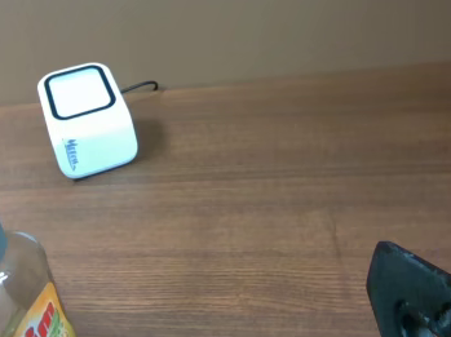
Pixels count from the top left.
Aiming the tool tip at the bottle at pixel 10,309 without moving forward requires 6.3 centimetres to the left and 7.4 centimetres down.
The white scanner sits 36.7 centimetres from the gripper's fingertips.
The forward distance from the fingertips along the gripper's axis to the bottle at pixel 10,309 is 4.8 centimetres.
